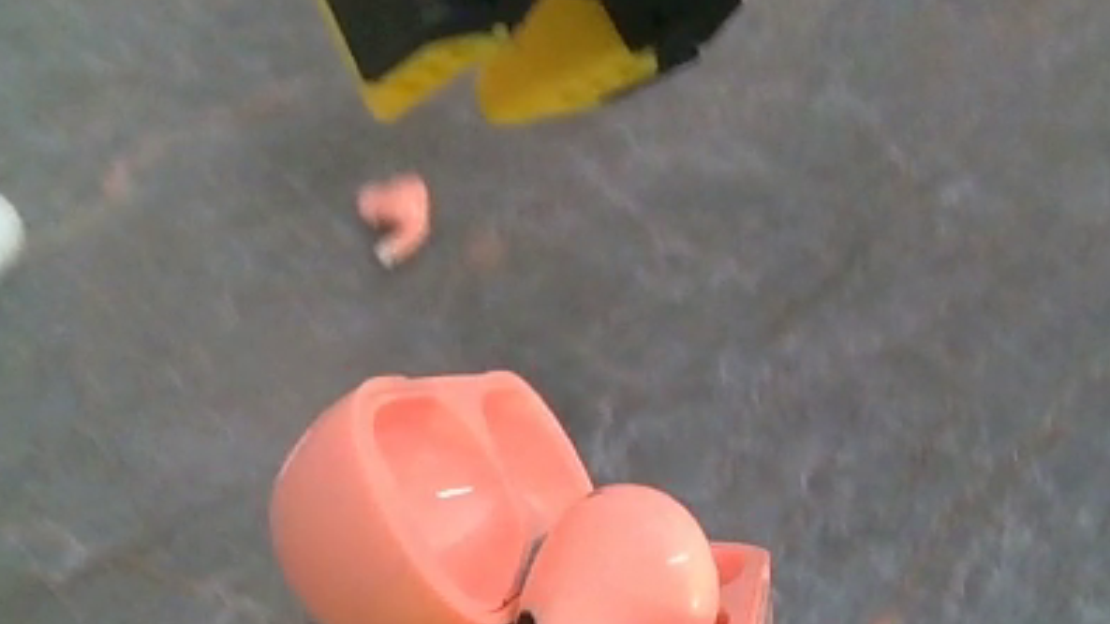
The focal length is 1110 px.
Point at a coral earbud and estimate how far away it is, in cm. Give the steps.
Location: (616, 600)
Edge pixels: (526, 581), (717, 581)
Size in pixels = 717 - 526 = 191 px
True size ≈ 1.5 cm
Depth = focal length * true size / size in pixels = 1110 * 1.5 / 191 = 8.7 cm
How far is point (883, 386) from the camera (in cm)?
34.8
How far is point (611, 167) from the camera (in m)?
0.401
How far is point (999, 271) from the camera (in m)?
0.410
